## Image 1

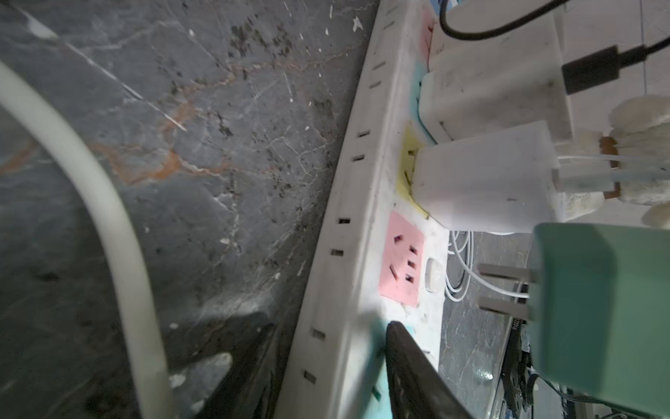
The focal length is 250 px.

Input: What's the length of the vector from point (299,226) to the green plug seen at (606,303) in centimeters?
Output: My estimate is 9.7 centimetres.
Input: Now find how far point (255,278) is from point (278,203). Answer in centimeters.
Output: Somewhere around 2.9 centimetres.
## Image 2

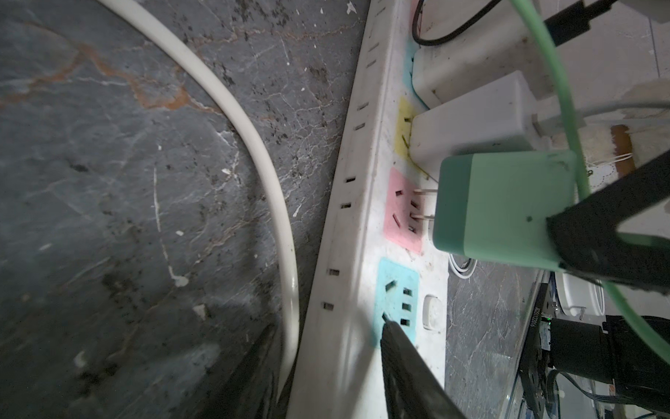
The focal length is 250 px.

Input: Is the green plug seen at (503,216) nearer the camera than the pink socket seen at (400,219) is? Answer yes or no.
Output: yes
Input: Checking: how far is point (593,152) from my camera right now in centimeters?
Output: Its depth is about 33.7 centimetres.
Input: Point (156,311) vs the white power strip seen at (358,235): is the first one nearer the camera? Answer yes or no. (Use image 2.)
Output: yes
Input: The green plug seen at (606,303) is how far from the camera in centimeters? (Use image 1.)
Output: Depth: 6.2 centimetres.
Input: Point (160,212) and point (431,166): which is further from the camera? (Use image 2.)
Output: That would be point (431,166).
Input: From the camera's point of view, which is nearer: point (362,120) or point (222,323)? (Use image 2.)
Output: point (222,323)
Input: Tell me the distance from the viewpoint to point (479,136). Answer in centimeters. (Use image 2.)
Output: Looks like 10.9 centimetres.
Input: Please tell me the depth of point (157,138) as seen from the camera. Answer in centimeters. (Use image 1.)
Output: The camera is 7.4 centimetres from point (157,138).
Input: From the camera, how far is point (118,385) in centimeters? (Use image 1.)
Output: It's 6.7 centimetres away.
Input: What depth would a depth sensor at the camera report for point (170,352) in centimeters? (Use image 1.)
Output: That's 7.5 centimetres.
